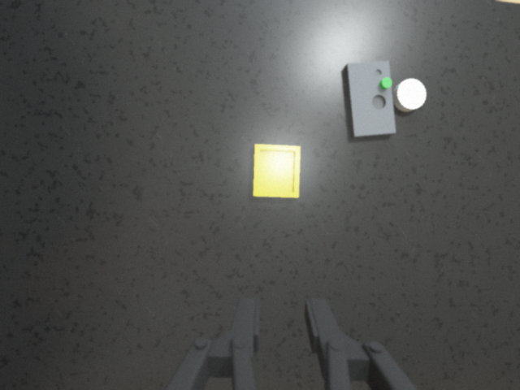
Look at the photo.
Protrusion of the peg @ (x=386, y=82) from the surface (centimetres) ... 1.0
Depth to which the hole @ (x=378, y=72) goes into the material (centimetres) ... 0.3
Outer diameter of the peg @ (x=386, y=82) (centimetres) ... 1.8
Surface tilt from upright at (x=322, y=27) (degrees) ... 90
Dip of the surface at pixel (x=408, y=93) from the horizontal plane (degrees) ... 0
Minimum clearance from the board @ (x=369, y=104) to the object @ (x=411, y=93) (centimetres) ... 0.8
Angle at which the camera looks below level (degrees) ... 84
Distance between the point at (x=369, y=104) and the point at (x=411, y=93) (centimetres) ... 8.1
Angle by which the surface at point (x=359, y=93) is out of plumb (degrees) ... 90
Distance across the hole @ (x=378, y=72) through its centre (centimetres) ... 1.1
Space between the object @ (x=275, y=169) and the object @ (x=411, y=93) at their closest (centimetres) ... 20.1
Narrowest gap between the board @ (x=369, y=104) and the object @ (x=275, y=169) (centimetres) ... 10.1
